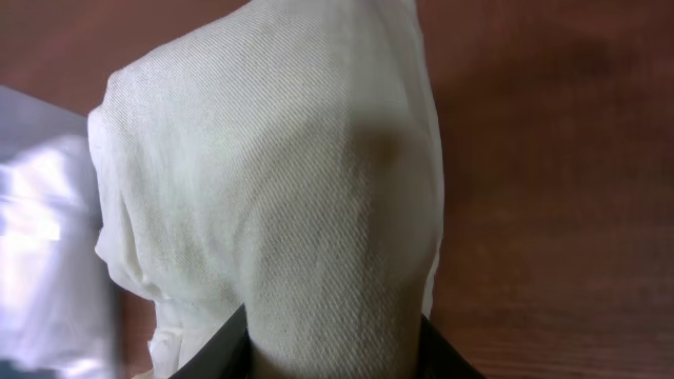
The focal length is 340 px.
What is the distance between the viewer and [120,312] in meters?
0.268

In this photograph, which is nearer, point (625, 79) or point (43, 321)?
point (625, 79)

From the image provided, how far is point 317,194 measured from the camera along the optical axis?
0.067 metres

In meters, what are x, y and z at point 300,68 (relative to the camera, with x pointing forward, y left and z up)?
(0.075, 0.007, 0.026)

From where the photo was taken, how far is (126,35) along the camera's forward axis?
12.70 inches

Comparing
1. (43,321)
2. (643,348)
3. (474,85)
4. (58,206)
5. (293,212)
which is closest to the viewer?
(293,212)

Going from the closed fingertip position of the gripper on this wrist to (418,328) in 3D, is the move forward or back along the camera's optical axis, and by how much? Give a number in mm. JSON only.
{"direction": "back", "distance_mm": 24}

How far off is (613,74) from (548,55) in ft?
0.083

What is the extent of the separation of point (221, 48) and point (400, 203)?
0.197 feet

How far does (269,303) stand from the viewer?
0.068 m

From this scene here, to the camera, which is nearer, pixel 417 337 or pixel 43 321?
pixel 417 337

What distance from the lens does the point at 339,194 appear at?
0.066 meters

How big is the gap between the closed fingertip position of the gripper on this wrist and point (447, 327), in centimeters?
8.3

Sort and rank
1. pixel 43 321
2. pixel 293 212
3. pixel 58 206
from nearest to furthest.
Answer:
1. pixel 293 212
2. pixel 43 321
3. pixel 58 206

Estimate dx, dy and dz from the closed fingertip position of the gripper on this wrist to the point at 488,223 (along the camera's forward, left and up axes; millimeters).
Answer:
(56, -68, 19)

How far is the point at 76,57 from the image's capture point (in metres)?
0.369

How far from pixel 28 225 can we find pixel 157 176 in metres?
0.244

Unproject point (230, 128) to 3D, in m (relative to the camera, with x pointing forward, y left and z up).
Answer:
(0.079, 0.024, 0.014)

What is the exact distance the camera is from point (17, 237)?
263 mm

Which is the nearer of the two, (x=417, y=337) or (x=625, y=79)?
(x=417, y=337)

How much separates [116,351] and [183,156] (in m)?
0.250

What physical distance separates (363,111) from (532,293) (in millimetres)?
118

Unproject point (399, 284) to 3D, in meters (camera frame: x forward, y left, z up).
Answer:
(0.068, -0.013, -0.019)

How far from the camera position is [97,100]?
1.094 ft

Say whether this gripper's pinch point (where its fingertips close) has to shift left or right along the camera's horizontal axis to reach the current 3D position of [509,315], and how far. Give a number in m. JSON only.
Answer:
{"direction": "right", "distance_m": 0.074}

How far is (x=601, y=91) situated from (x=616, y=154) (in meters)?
0.026

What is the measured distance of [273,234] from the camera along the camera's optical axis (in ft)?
0.224
